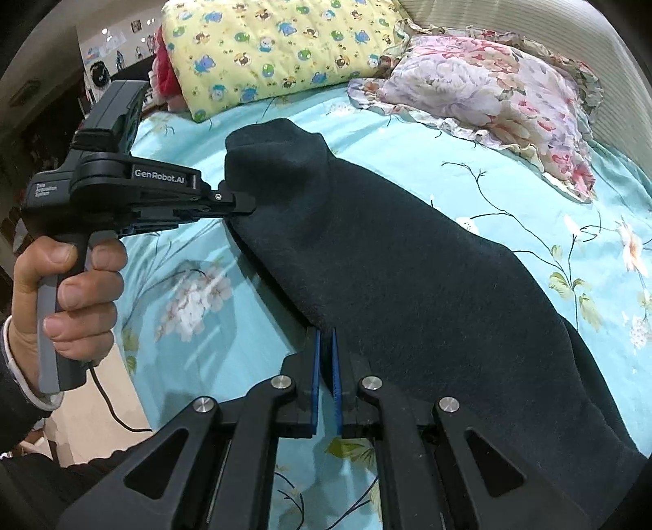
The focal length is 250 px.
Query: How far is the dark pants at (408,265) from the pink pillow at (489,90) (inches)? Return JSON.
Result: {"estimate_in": 14.2}
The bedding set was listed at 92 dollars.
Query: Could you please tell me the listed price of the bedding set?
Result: 92 dollars
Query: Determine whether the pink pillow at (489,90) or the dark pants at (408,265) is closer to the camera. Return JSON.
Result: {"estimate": "dark pants"}
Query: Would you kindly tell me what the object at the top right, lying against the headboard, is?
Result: It is a ruffled pillow with a floral pattern.
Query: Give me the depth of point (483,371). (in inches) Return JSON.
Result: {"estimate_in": 4.3}
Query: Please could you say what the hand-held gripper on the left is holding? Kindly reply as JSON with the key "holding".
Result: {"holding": "black garment"}
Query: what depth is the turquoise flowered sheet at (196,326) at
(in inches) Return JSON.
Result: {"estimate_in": 7.0}
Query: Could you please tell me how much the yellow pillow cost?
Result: Can't tell from the photo.
